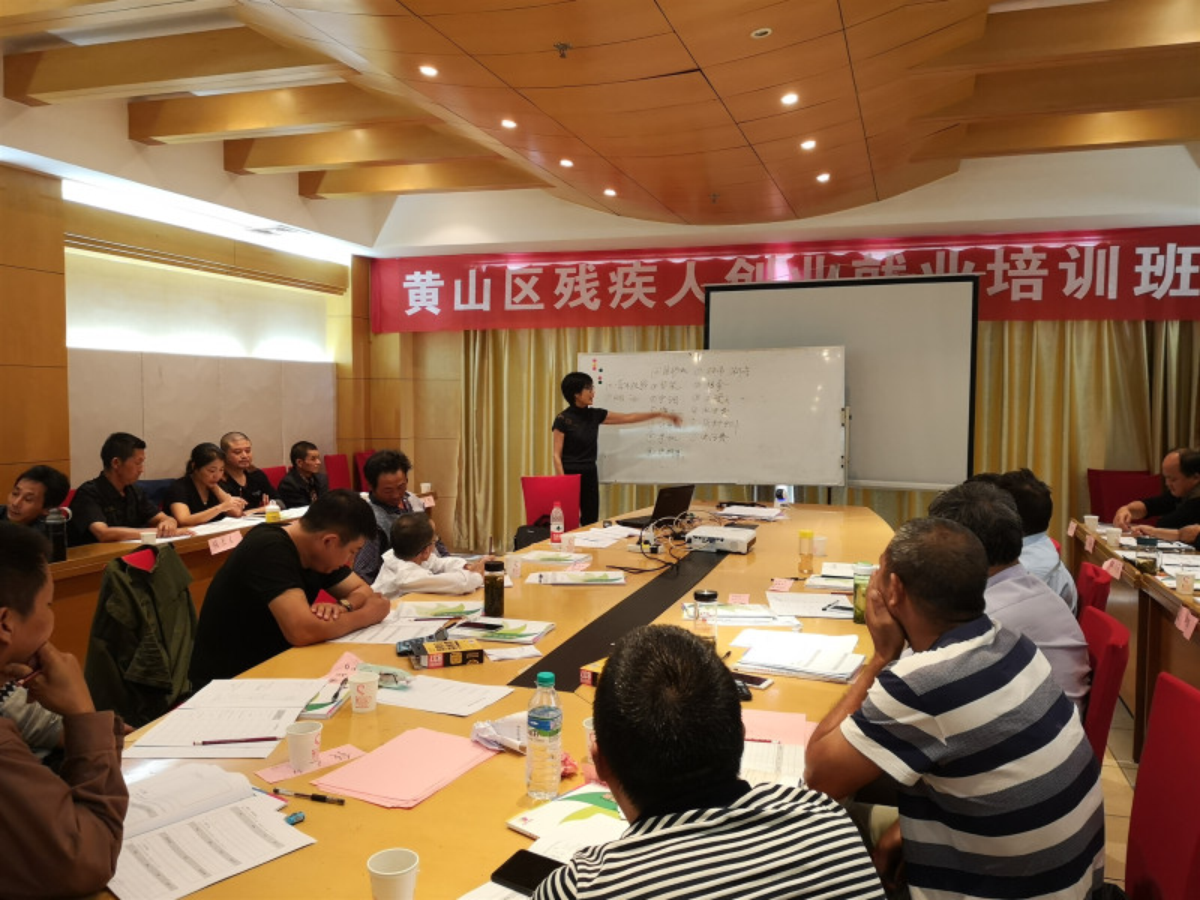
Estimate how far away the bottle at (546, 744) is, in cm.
173.9
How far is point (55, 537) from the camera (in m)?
3.862
